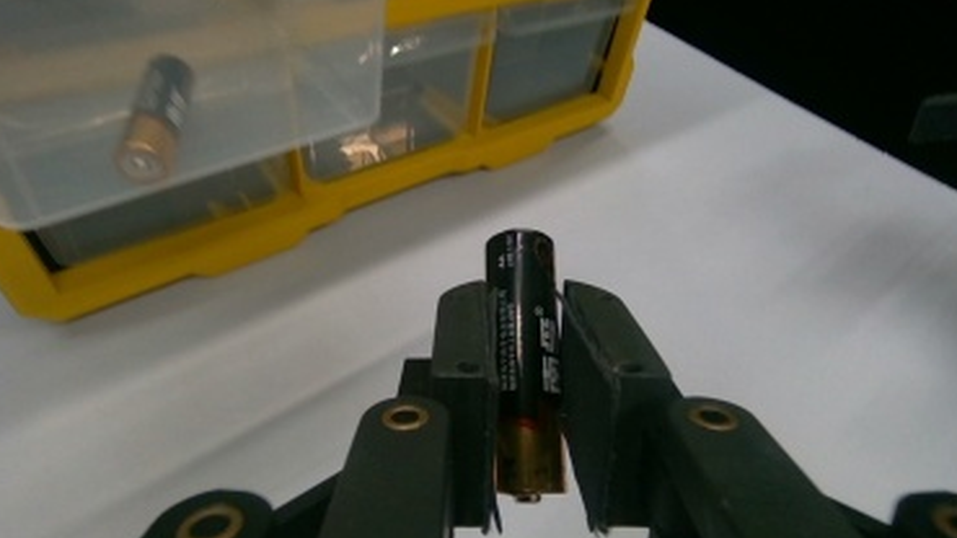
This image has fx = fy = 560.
The black-and-gold battery located at x=161, y=99 lies at roughly fifteen centimetres from the camera.
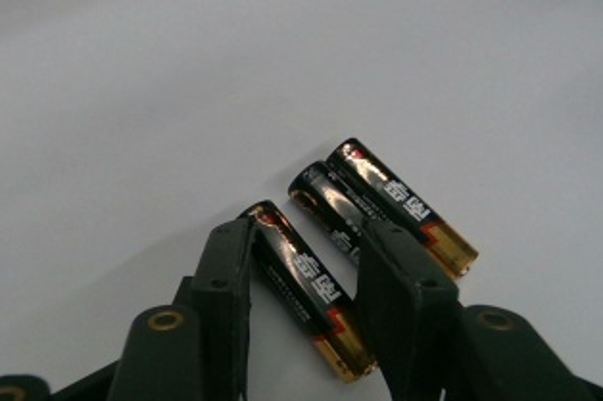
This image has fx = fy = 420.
The battery located at x=315, y=298 lies at roughly eleven centimetres from the camera.
